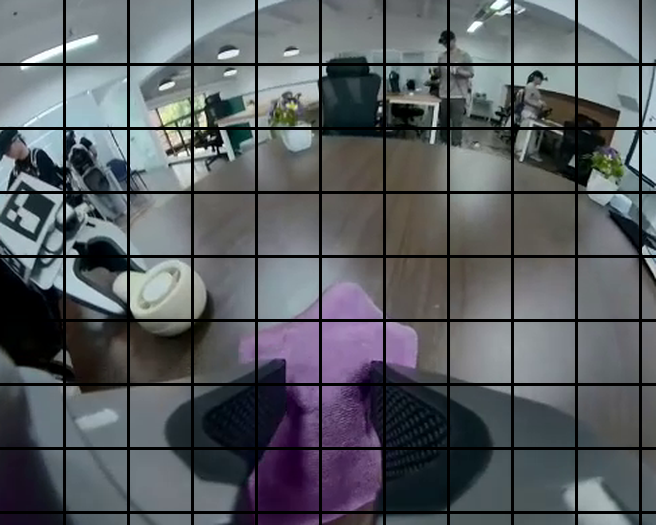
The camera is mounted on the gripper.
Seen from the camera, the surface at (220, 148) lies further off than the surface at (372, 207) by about 275.7 cm.
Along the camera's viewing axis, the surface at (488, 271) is 18.6 cm out.
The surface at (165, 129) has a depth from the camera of 358.4 cm.
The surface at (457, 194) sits 29.7 cm from the camera.
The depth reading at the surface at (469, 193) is 29.8 cm.
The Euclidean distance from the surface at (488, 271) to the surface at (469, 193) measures 18.5 cm.
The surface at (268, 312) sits 18.1 cm from the camera.
